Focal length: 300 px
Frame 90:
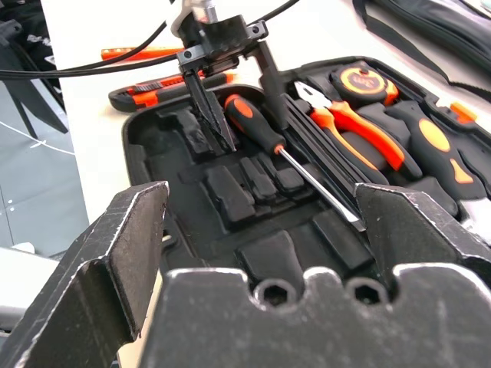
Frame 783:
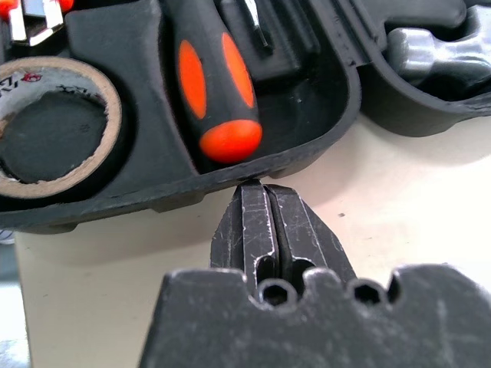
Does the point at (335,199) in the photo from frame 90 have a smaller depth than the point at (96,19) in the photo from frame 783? No
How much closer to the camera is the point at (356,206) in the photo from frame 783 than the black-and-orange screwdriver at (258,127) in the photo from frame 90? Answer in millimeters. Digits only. 150
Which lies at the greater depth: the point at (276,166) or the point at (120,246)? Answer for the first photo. point at (276,166)
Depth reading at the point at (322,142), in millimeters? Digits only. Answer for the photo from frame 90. 255
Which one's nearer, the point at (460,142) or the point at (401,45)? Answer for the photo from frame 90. point at (460,142)
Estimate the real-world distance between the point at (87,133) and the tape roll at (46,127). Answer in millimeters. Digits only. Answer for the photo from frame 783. 16
